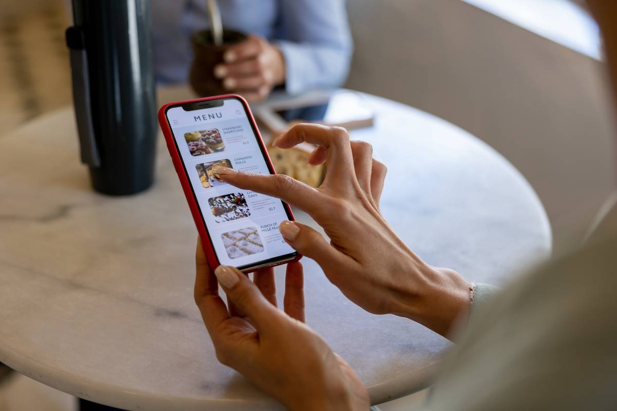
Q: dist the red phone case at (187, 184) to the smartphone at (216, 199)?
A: They're about 2.7 centimetres apart.
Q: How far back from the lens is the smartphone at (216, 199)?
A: Depth: 75.6 centimetres.
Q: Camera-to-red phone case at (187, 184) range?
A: The camera is 75.2 centimetres from the red phone case at (187, 184).
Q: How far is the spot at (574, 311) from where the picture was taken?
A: Its depth is about 51.2 centimetres.
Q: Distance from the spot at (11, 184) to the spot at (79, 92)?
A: About 14.5 centimetres.
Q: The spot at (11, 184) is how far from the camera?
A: Roughly 95.6 centimetres.
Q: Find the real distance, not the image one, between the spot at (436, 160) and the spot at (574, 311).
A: Around 56.4 centimetres, point to point.
